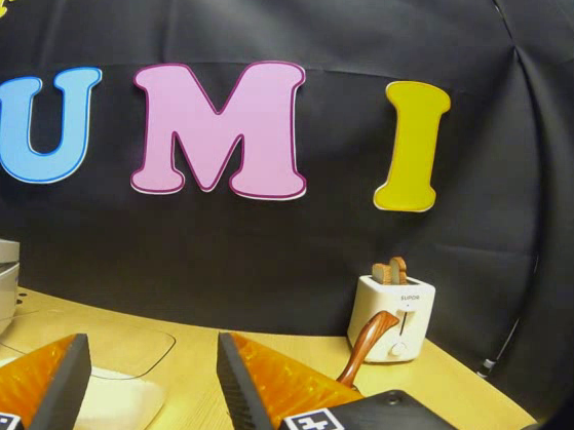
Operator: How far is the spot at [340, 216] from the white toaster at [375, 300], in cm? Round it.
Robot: 21 cm.
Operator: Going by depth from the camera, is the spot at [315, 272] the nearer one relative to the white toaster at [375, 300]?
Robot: No.
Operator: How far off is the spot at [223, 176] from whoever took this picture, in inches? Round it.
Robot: 26 in.
